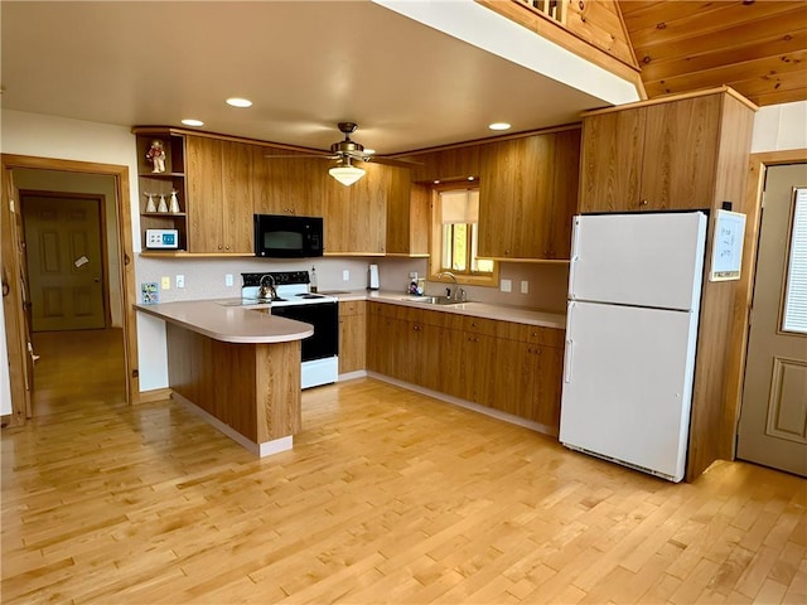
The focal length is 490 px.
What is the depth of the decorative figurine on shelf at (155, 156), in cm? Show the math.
Endpoints: (155, 139), (155, 173)
Real size ≈ 28.8 cm
Size in pixels = 173 − 139 = 34 px
Depth = focal length × real size ÷ size in pixels = 490 × 28.8 ÷ 34 = 415.1 cm
